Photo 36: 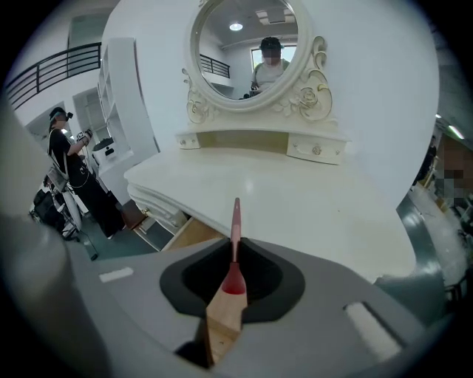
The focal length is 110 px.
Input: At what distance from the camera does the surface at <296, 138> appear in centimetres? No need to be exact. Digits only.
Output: 30
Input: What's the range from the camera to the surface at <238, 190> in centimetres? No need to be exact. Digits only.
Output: 24
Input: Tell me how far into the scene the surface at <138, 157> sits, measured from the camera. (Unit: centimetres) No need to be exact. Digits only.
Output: 82
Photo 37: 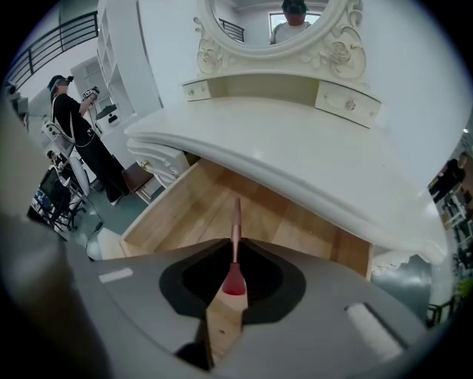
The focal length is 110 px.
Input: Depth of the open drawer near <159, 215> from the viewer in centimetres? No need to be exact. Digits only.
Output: 17
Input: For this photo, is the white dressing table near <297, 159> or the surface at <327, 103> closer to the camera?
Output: white dressing table near <297, 159>
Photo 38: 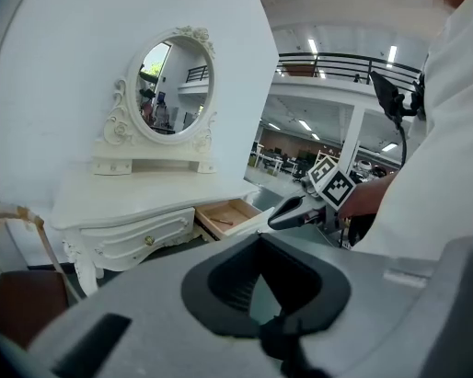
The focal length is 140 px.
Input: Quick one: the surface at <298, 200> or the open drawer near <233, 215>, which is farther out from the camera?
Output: open drawer near <233, 215>
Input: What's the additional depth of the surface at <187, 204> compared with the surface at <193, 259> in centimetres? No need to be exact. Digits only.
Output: 50
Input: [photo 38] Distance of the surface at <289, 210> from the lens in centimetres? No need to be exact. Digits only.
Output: 28
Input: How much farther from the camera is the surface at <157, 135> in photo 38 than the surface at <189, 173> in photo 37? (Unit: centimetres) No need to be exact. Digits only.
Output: 51
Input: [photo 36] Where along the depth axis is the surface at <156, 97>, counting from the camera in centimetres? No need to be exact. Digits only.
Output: 60
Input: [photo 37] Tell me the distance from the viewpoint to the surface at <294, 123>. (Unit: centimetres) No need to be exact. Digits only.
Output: 17
